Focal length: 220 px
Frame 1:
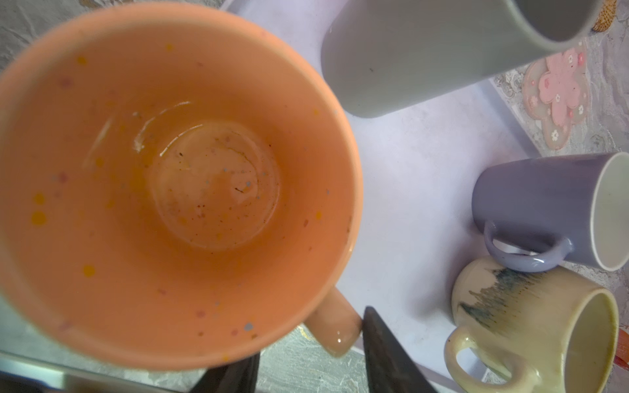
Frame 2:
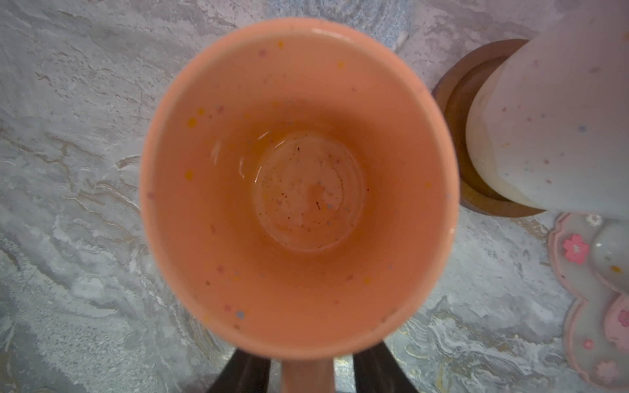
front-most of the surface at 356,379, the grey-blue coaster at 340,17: The surface at 356,379.
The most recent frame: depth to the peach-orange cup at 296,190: 5.8 inches.
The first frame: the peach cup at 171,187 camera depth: 4.9 inches.
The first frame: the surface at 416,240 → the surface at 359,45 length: 6.5 inches.
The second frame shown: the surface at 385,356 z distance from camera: 2.6 inches.
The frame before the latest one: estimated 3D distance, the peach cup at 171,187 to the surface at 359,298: 6.5 inches.
